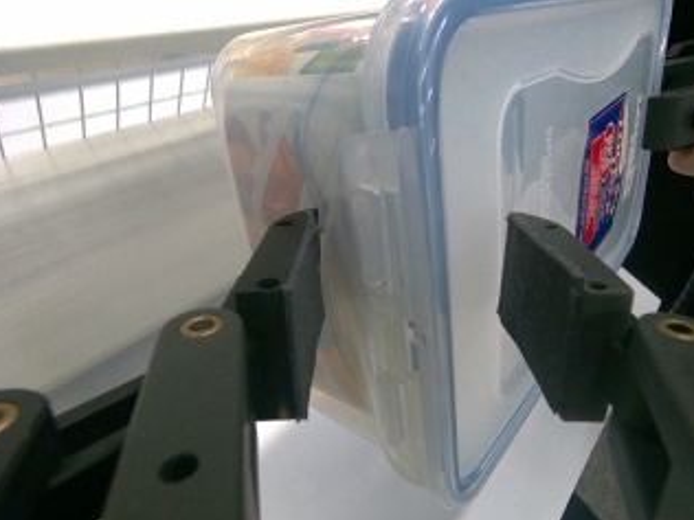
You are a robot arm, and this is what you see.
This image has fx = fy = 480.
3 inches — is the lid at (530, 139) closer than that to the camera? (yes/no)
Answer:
No
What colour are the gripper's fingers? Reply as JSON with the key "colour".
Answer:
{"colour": "black"}
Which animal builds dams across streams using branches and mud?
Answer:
A beaver
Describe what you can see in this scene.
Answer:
A clear plastic food container with a blue-edged lid is standing on its side on a white surface, with the black fingers of a gripper in front of it. The lid has a red and blue label, and some colourful things can be seen through the clear plastic. Behind it on the left are a pale surface and a wire grid.
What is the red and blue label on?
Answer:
The container's lid
